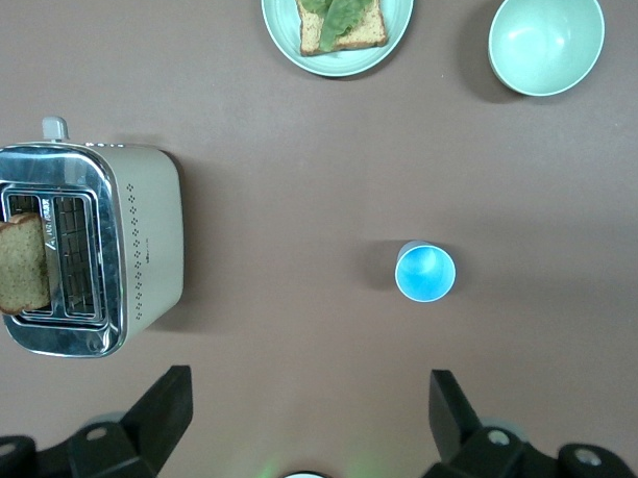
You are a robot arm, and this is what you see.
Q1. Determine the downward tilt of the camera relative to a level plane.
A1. about 77°

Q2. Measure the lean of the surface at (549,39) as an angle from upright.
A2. about 76°

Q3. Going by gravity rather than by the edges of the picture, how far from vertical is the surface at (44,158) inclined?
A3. about 82°

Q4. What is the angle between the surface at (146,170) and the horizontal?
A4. about 89°

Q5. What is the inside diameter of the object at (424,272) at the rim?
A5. about 0.07 m

